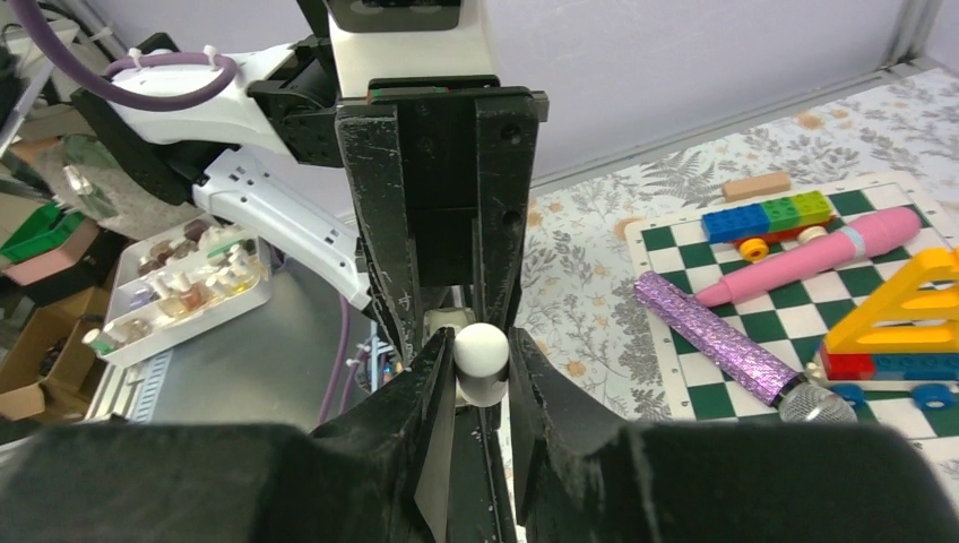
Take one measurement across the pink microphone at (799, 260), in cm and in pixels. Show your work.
Physical span ≈ 23.4 cm
Edge pixels: (696, 298), (918, 218)
Span in pixels = √((918 − 696)² + (298 − 218)²) = 236 px
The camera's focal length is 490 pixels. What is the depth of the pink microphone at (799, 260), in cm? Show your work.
Depth = focal length × physical span ÷ span in pixels = 490 × 23.4 ÷ 236 = 48.6 cm
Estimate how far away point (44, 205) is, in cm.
211.8
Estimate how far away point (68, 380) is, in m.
1.74
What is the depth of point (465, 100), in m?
0.17
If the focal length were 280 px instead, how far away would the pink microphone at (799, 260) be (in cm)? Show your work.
Depth = focal length × physical span ÷ span in pixels = 280 × 23.4 ÷ 236 = 27.8 cm
